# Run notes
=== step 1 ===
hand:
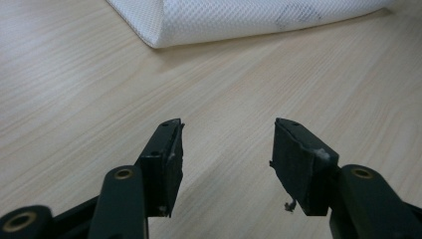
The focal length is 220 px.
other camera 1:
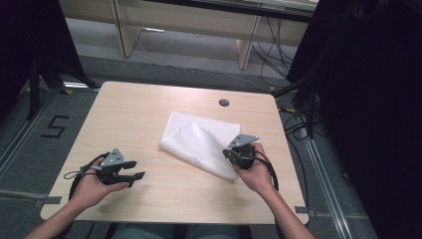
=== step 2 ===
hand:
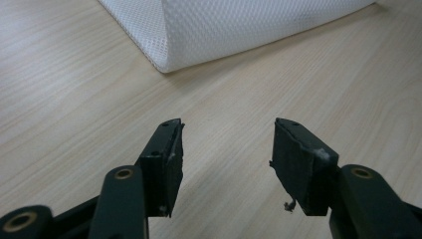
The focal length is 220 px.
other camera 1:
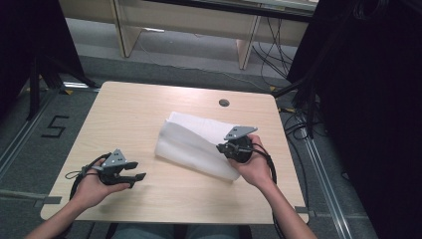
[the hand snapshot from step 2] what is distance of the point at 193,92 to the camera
Close to 17.6 centimeters.
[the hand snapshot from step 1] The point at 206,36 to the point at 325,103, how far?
~12.4 centimeters
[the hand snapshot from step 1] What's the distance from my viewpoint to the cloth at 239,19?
It's roughly 21.4 centimeters from the lens.
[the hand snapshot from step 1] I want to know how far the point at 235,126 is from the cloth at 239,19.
Around 11.7 centimeters.
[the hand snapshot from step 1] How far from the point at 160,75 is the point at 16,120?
Approximately 10.9 centimeters.
